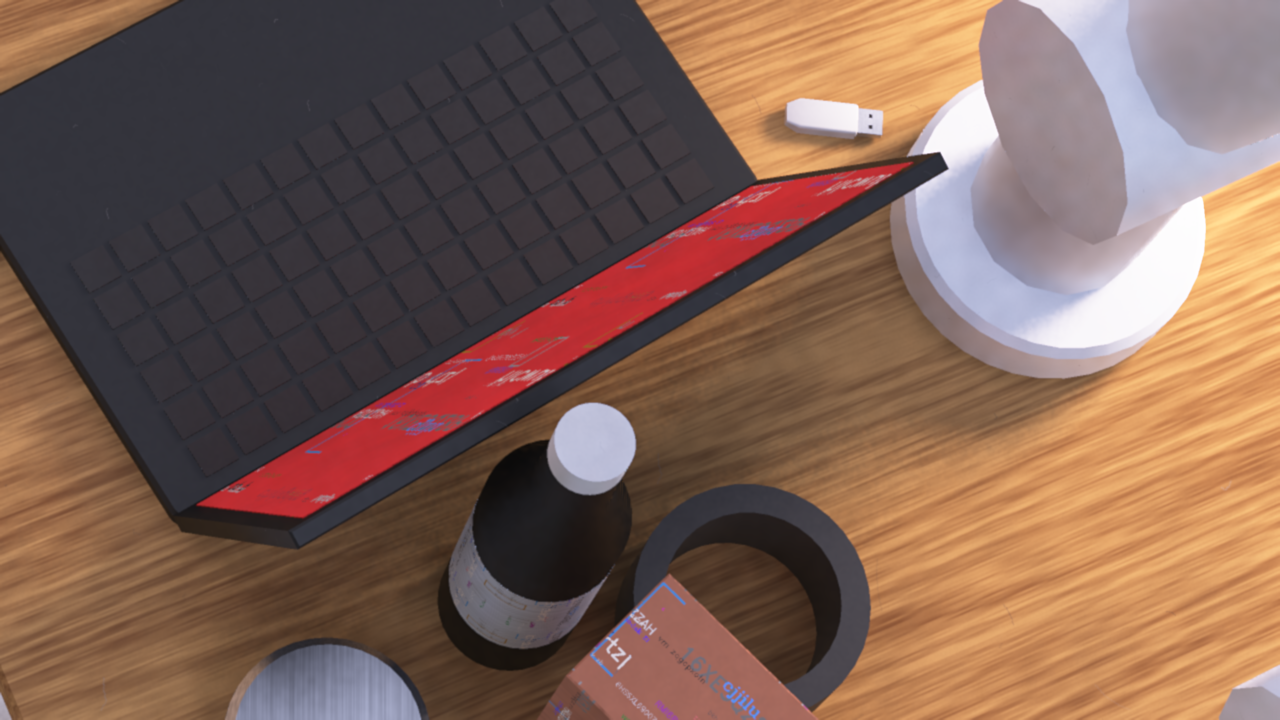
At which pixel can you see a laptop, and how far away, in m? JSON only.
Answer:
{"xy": [376, 233], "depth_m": 1.504}

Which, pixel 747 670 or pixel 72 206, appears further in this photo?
pixel 72 206

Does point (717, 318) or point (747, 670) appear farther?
point (717, 318)

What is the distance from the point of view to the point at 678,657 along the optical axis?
49.91 inches

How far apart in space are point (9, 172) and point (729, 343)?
322 mm

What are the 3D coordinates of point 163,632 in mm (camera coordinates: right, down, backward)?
(-199, 114, -1444)

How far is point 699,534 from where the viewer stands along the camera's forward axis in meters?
1.47

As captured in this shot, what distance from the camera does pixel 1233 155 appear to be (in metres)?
1.36

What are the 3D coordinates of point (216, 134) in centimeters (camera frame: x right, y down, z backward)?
(-18.4, -9.8, -150.6)

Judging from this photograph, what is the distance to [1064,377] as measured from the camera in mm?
1547

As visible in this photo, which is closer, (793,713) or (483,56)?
(793,713)

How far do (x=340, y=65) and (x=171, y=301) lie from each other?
0.13 meters

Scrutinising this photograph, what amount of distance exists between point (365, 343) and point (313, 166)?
84 millimetres

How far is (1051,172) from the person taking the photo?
139.5 cm

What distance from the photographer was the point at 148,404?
57.54 inches

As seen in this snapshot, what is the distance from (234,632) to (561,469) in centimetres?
24.9

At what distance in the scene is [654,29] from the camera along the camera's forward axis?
5.118 feet

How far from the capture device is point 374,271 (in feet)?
4.91
